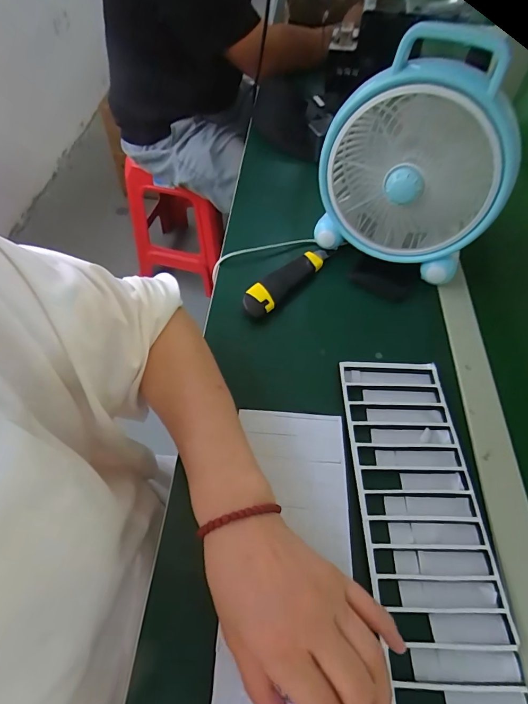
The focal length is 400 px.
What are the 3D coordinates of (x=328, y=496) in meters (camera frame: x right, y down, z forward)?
(0.060, 0.133, 0.361)

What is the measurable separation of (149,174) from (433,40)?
3.190 feet

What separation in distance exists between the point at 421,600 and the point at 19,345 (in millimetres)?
359

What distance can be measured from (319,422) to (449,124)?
35.8cm

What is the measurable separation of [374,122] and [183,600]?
849 mm

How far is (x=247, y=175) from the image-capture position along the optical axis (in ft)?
2.764

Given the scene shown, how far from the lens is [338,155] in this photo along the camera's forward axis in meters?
0.523

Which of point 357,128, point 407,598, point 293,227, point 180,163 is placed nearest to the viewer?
point 407,598

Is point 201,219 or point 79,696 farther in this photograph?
point 201,219

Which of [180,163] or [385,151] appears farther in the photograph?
[180,163]

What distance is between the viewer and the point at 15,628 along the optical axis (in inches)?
7.75

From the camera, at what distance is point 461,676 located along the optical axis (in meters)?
0.296

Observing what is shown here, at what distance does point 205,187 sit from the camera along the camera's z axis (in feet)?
3.532

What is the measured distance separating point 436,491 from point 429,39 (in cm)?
44.3

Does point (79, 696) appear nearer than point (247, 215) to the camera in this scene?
Yes

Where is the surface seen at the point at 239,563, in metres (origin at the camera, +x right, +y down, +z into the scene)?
(-0.016, 0.136, 0.253)

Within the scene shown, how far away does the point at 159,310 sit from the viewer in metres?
0.344

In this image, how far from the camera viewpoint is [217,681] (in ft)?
0.925

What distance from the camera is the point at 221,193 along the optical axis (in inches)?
41.95

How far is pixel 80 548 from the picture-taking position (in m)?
0.244

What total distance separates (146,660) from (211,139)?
1.175 m

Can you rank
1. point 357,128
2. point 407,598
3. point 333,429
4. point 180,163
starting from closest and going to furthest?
point 407,598 < point 333,429 < point 357,128 < point 180,163

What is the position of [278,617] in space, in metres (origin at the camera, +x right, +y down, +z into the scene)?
(0.009, 0.156, 0.230)
